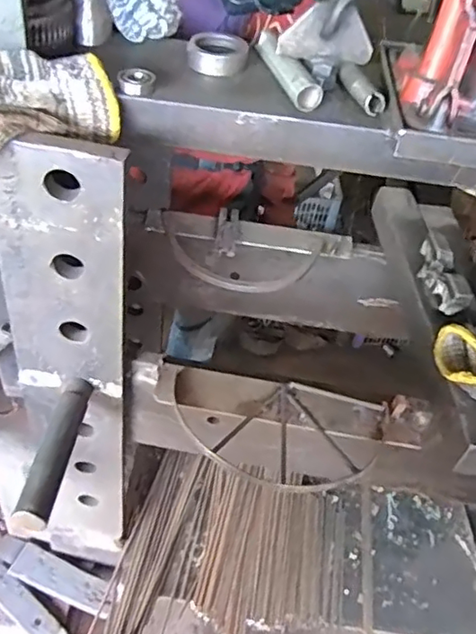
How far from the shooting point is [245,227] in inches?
32.26

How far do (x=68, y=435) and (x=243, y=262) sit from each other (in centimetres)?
38.4

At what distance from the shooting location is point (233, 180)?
3.430 ft

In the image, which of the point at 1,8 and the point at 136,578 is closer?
the point at 1,8

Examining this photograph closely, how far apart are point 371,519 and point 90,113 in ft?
3.177

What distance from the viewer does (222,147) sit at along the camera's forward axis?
0.513 meters

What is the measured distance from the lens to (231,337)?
6.052 ft

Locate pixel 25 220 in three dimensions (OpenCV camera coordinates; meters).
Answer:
(-0.190, -0.087, 0.494)

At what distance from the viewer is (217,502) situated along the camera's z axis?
3.768ft

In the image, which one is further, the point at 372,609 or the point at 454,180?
the point at 372,609

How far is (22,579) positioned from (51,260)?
85.3cm

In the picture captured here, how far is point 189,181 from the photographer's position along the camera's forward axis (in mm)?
995

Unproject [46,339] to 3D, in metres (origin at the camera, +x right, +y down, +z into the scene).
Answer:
(-0.209, 0.022, 0.618)

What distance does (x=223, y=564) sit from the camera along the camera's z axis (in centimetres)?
107.4

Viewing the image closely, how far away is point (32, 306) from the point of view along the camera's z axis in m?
0.577

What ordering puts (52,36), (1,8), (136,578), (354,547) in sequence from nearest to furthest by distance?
(1,8)
(52,36)
(136,578)
(354,547)

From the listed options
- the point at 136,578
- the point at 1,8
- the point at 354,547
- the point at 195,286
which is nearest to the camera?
the point at 1,8

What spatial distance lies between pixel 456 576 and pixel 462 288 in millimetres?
690

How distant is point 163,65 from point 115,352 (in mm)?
301

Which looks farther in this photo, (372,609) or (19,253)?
(372,609)

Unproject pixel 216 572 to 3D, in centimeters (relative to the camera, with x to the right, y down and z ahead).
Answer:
(-4.2, 43.0, 106.4)

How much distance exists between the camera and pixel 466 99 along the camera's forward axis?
0.490 metres

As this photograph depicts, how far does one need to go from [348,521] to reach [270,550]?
0.167 metres
